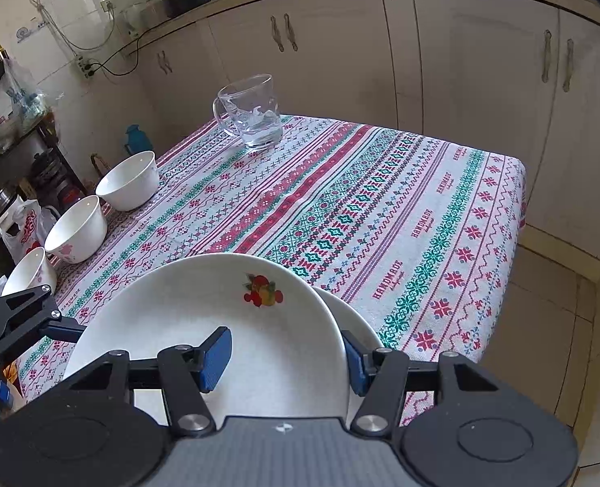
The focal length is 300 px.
Operator: Give the depth of the spot at (x=190, y=26) relative to the camera.
A. 207.3 centimetres B. 49.6 centimetres C. 101.4 centimetres
Robot: C
Operator: is the spot at (x=537, y=183) behind the spot at (x=364, y=118) depth-wise
A. Yes B. No
Robot: B
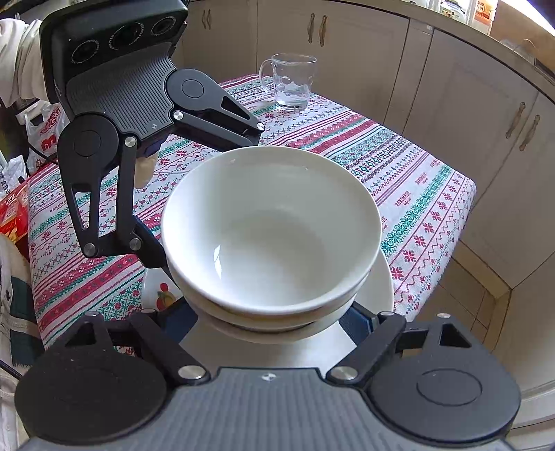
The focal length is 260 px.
Operator: Give the depth of the spot at (x=300, y=195) relative to the camera.
A. 15.1 centimetres B. 7.4 centimetres C. 3.6 centimetres
Robot: A
Operator: is the spot at (x=146, y=168) behind the spot at (x=87, y=231) depth-wise
A. Yes B. No
Robot: A
